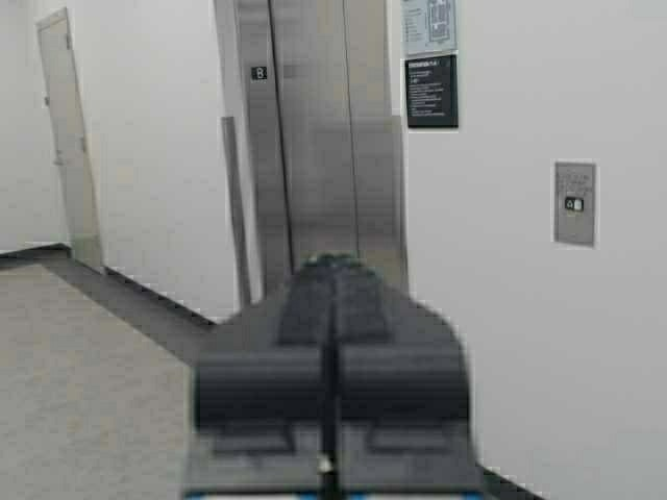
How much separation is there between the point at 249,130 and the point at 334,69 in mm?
659

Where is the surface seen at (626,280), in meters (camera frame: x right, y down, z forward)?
(0.583, 0.110, 1.503)

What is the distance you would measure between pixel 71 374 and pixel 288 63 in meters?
1.711

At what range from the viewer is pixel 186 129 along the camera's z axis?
3132 mm

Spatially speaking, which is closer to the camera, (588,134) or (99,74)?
(588,134)

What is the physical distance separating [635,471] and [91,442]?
5.975 feet

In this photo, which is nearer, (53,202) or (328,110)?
(328,110)

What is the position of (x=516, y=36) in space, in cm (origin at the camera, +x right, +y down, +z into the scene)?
(36.1, -46.9, 161.6)

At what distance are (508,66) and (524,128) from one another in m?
0.160

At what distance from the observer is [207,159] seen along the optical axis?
3008 millimetres

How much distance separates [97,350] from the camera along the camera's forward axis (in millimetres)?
3244

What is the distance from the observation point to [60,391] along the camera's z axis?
9.272 feet

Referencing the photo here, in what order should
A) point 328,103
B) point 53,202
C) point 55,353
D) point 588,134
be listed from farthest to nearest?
point 53,202, point 55,353, point 328,103, point 588,134

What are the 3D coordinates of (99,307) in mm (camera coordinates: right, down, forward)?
(-1535, 440, 3869)

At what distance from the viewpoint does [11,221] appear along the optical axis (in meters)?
4.999

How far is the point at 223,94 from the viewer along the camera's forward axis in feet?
9.089

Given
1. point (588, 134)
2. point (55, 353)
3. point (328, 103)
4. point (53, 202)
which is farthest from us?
point (53, 202)

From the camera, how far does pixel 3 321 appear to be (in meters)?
3.764

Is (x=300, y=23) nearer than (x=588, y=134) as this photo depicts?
No

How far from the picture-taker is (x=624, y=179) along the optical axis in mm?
1464

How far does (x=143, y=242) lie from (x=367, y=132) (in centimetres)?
213.2

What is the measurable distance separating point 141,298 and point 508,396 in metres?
2.745

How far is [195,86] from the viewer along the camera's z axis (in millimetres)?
2985
